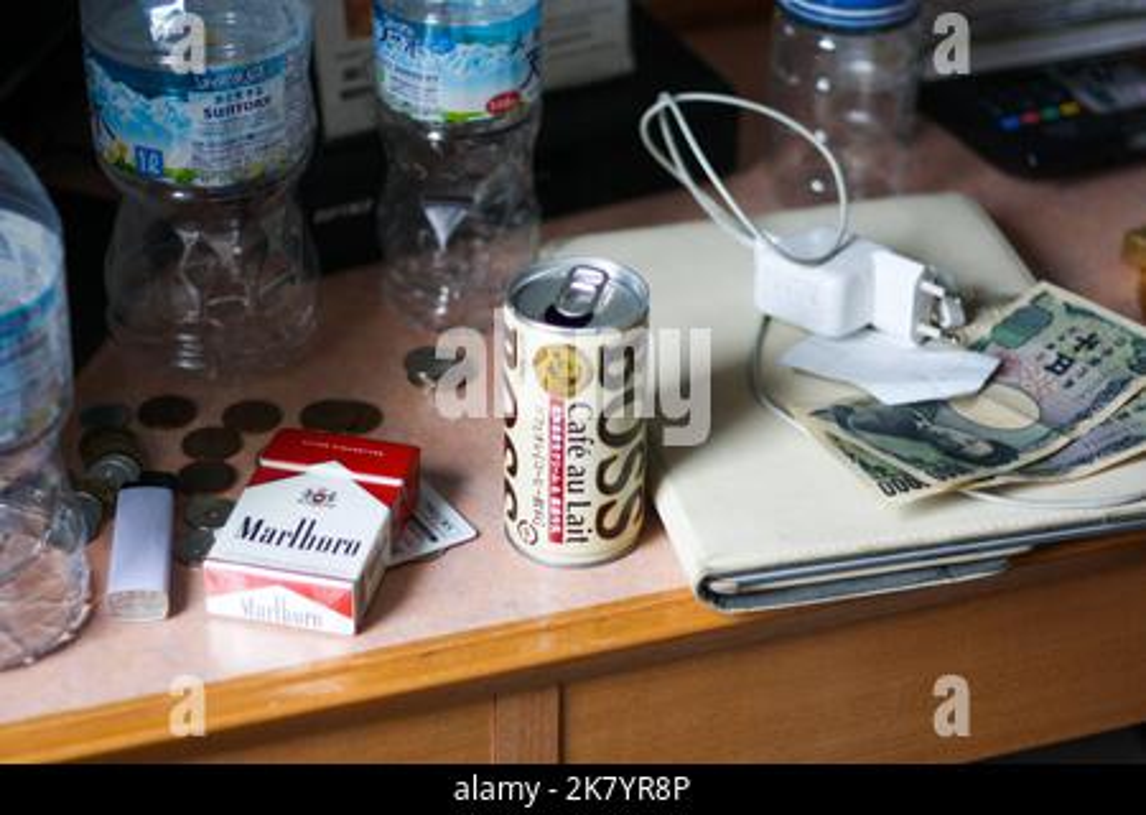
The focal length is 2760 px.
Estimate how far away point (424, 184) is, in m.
1.183
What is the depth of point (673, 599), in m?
0.971
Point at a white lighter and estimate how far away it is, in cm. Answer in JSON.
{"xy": [143, 548], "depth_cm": 96.8}
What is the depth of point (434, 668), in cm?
94.2
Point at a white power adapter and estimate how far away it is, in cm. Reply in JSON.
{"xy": [854, 289], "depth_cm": 106.5}
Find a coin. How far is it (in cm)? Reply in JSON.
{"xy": [342, 416], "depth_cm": 105.1}
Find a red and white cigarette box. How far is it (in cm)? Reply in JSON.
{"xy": [311, 531], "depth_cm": 95.9}
